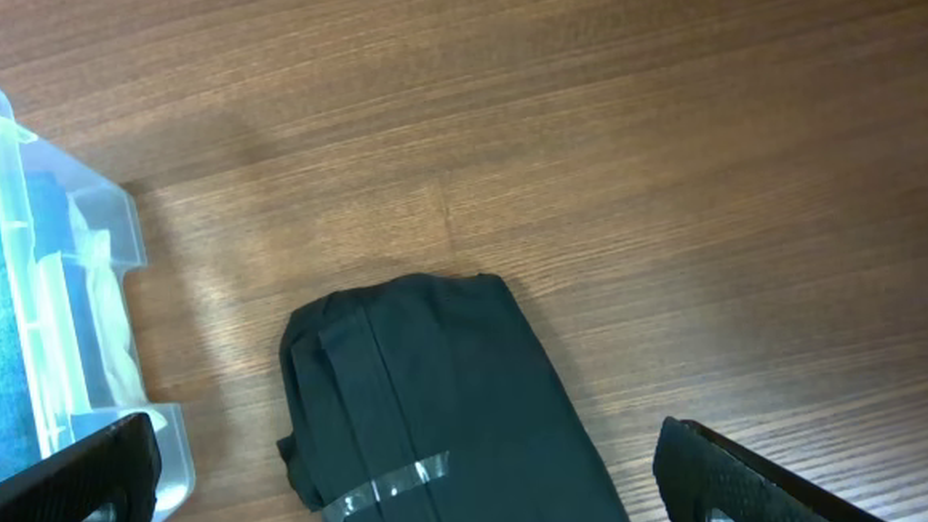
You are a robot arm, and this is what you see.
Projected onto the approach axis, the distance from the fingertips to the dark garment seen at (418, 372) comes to eighteen centimetres.
